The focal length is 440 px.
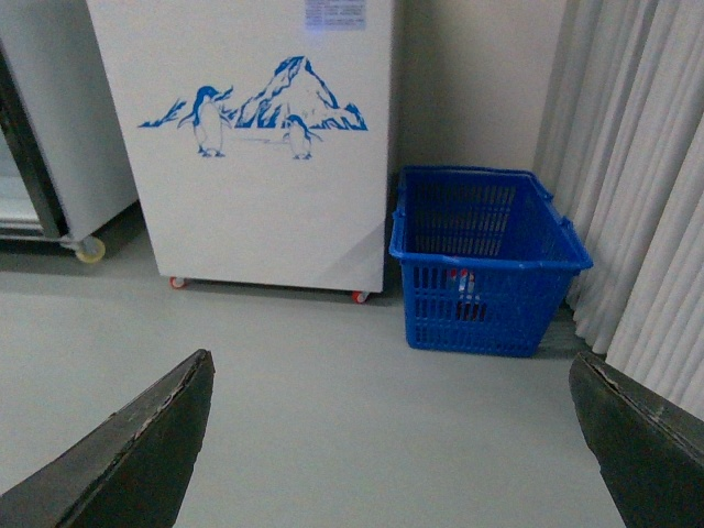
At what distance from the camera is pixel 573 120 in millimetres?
1052

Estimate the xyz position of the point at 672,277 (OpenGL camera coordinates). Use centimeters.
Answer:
(46.5, -1.2, -62.9)

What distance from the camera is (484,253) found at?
3.847 feet

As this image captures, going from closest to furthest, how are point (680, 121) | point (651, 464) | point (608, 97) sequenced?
point (651, 464)
point (680, 121)
point (608, 97)

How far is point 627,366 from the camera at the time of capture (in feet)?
2.484

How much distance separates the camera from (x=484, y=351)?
851 mm

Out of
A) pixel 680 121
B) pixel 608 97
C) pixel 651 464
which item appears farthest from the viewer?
pixel 608 97

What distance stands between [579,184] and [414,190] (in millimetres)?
377

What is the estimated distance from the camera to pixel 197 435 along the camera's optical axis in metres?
0.092

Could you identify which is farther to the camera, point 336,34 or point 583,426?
point 336,34

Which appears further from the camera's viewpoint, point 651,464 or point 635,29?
point 635,29

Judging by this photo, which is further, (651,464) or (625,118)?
(625,118)

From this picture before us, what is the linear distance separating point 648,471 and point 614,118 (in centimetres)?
88.5

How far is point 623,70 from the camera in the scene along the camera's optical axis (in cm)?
76.1

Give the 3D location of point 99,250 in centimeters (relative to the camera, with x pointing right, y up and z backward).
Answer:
(-62.2, 4.7, -107.0)

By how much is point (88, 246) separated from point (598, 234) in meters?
1.123

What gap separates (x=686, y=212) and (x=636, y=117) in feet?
0.693

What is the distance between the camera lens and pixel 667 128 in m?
0.623

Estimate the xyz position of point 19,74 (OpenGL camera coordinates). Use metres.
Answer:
(-0.637, 0.373, -0.830)

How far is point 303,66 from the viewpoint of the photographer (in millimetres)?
752

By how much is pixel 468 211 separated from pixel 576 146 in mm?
285

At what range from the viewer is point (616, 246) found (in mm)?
771

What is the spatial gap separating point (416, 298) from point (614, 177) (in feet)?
1.367
